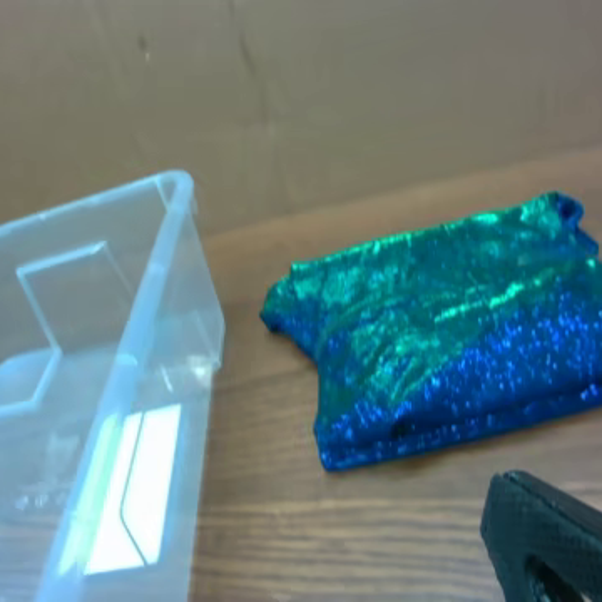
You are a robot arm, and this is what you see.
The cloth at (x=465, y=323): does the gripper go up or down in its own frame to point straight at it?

down

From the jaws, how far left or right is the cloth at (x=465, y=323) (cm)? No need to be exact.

right by 13 centimeters

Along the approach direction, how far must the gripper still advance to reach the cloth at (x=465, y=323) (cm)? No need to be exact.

21 centimeters

